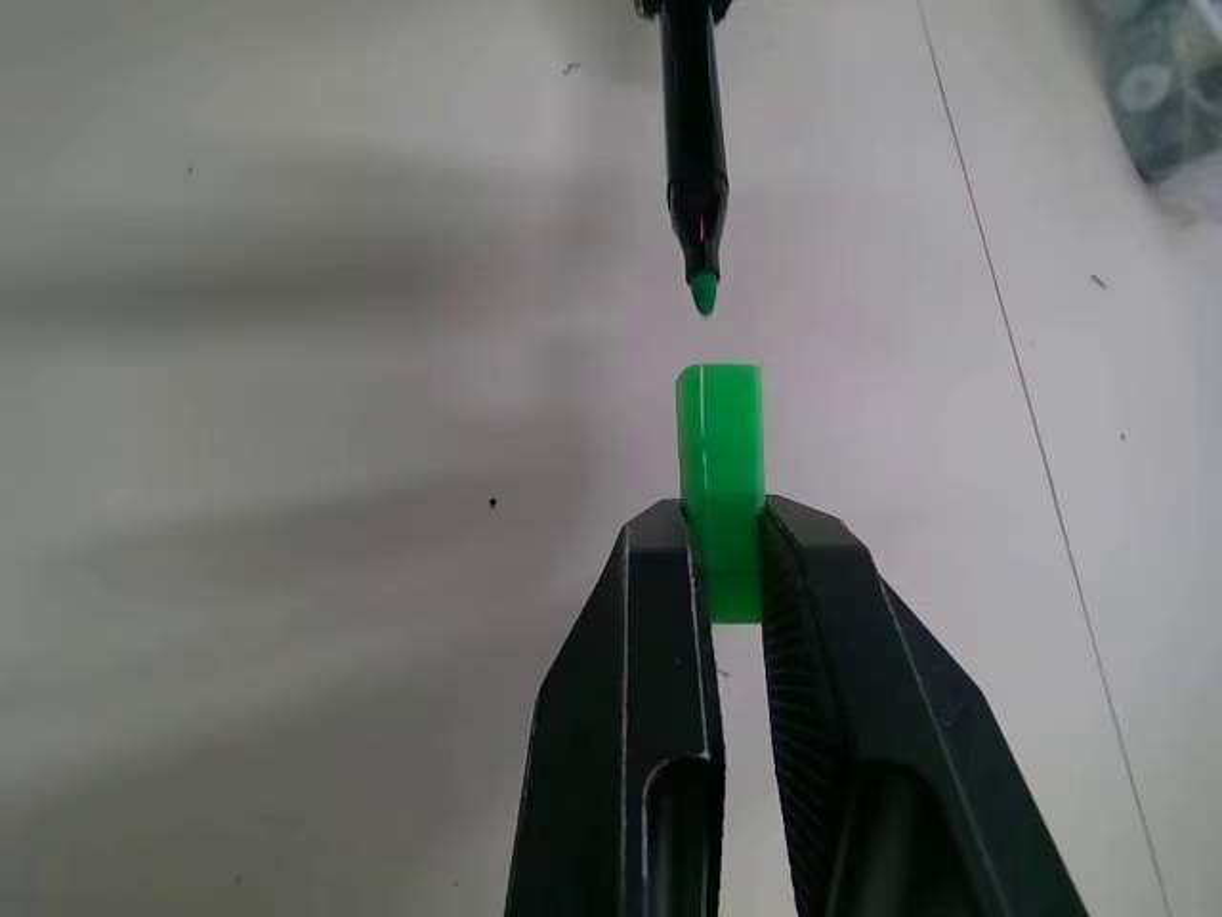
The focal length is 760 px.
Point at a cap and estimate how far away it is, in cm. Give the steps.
Location: (722, 436)
Endpoints: (718, 363), (724, 623)
Span in the image = √((724 - 718)² + (623 - 363)²) = 260 px
Real span ≈ 3.3 cm
Distance = focal length · real span / span in the image = 760 · 3.3 / 260 = 9.6 cm
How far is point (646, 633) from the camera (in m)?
0.068
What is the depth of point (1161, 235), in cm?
38.8
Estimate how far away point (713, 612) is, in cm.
9.3
